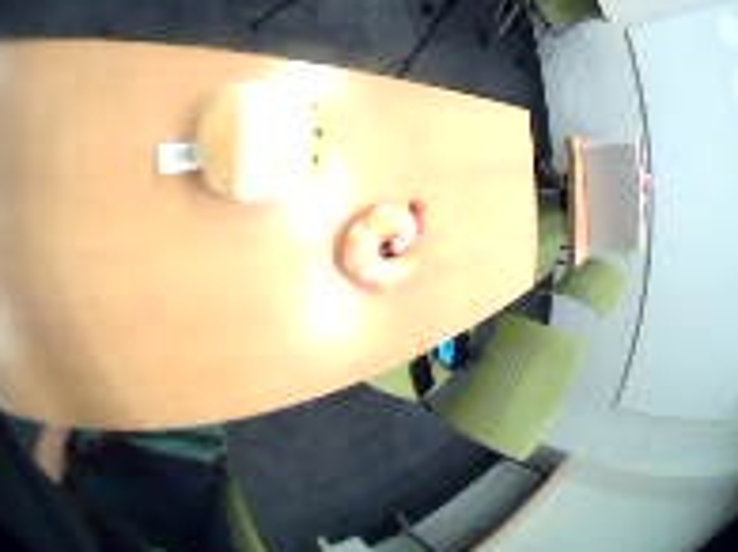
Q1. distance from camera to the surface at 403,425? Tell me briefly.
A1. It's 1.776 metres away.

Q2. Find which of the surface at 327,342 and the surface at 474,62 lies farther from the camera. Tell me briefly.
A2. I'd go with the surface at 474,62.

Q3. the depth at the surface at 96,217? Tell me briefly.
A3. I'd say 0.206 metres.

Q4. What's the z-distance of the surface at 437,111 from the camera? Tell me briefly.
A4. About 0.409 metres.

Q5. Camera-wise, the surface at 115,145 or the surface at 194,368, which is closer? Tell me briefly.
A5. The surface at 115,145 is in front.

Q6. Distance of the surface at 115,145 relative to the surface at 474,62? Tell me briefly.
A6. Somewhere around 2.000 metres.

